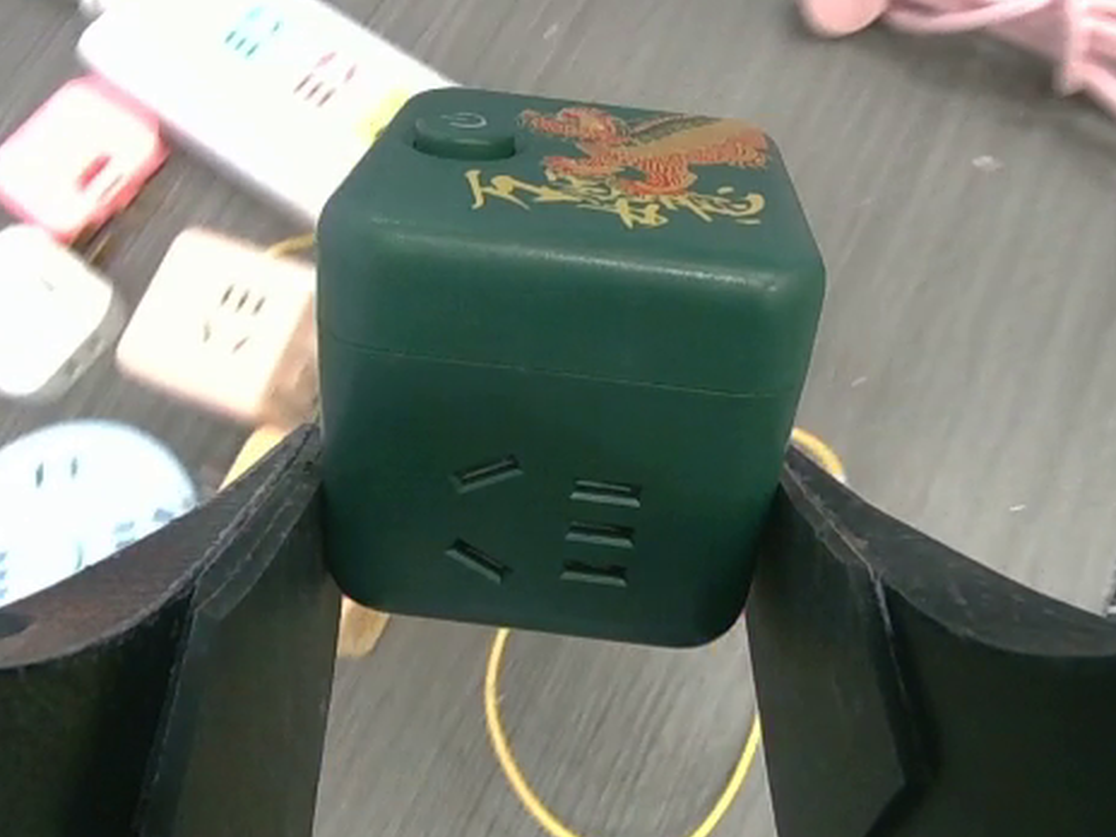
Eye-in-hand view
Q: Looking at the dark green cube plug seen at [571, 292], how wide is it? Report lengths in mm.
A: 53 mm.
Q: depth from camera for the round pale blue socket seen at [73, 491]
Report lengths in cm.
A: 33.2 cm.
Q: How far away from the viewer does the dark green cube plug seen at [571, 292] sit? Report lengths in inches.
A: 3.8 in.
